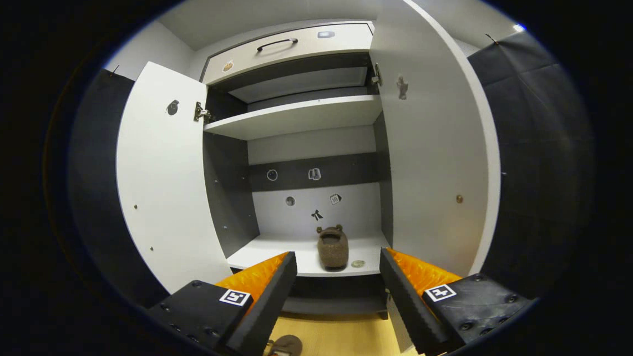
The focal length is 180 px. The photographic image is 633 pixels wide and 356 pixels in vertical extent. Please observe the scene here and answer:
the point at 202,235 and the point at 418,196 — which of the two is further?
the point at 202,235

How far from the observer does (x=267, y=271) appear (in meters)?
0.11

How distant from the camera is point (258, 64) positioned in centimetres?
35.1

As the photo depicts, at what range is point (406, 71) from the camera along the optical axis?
0.596 ft

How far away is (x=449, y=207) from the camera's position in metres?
0.14

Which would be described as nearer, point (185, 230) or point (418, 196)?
point (418, 196)

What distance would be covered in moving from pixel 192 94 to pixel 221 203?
1.195ft

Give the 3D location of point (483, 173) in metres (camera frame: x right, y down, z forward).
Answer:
(0.124, -0.003, 0.090)

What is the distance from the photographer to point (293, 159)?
2.187ft

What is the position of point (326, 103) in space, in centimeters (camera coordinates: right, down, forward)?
(1.9, -18.0, 35.2)

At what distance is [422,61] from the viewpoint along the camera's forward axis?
0.13m

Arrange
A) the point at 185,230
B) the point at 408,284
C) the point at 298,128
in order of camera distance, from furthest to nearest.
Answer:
the point at 298,128
the point at 185,230
the point at 408,284

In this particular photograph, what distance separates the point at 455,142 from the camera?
0.405 ft

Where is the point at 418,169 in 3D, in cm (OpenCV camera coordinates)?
(13.9, -1.2, 21.5)

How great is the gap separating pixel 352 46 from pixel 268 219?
72.9cm

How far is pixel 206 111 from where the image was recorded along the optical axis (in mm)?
381

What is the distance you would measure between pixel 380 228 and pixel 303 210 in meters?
0.30

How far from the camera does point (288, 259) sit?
130mm

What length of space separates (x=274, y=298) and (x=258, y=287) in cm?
1.2

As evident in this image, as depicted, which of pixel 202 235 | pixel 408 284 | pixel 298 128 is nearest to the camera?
pixel 408 284

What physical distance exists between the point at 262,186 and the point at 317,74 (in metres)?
0.50

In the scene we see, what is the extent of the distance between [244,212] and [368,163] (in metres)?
0.50

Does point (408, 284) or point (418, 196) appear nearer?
point (408, 284)
